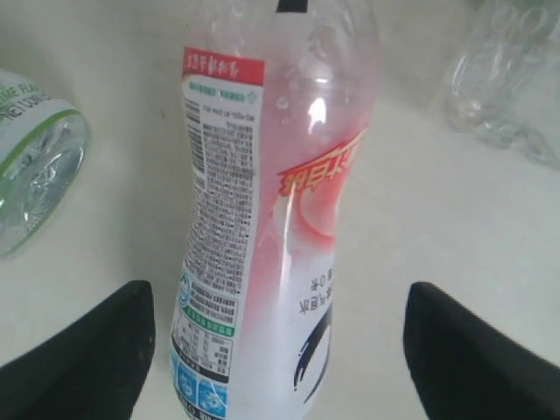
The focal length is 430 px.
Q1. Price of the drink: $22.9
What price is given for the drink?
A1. $22.9

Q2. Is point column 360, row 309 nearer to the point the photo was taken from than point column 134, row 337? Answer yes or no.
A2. No.

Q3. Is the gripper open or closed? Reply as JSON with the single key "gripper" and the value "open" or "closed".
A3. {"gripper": "open"}

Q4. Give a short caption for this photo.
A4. Plastic bottles on a pale surface

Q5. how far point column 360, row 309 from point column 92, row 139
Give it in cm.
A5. 15.4 centimetres.

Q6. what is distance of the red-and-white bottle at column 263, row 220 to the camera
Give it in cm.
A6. 13.7 centimetres.

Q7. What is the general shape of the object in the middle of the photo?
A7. It is a long, roughly cylindrical shape with a slightly narrowed waist.

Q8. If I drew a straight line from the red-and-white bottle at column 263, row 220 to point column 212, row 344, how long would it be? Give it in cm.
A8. 5.0 centimetres.

